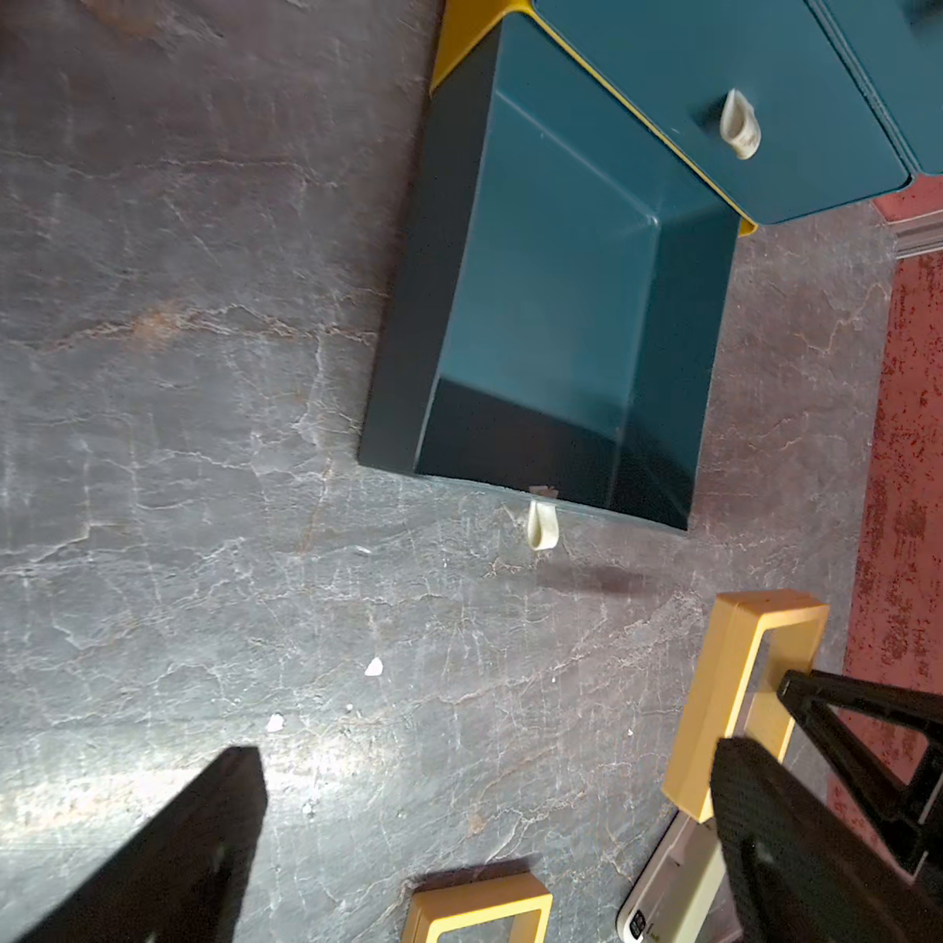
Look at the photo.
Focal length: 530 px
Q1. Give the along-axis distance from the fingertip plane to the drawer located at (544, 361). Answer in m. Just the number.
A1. 0.242

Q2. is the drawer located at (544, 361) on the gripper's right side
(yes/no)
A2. Yes

